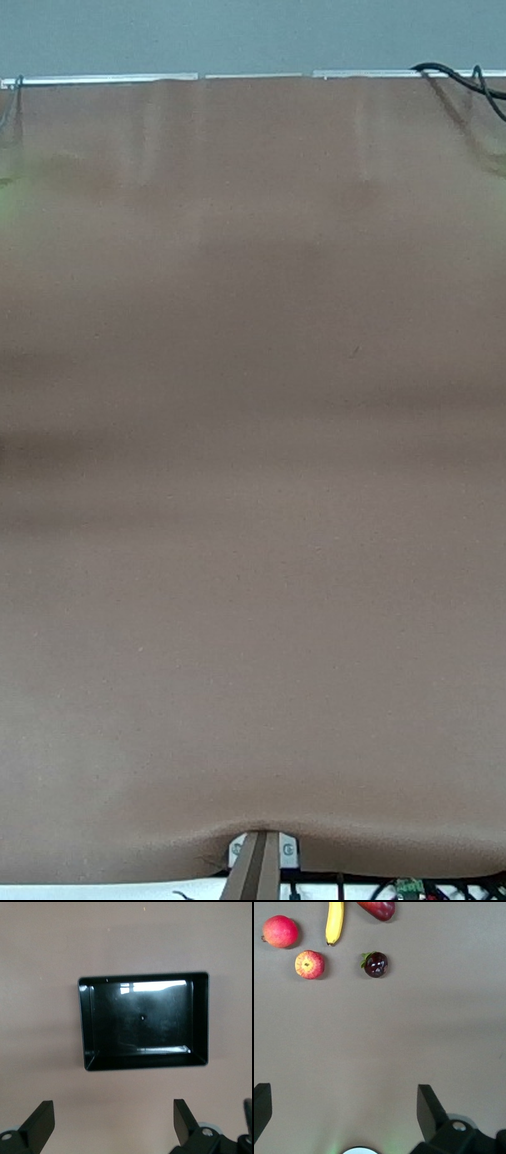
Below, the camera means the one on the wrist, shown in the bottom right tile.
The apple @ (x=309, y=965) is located 0.448m from the end effector's fingertips.
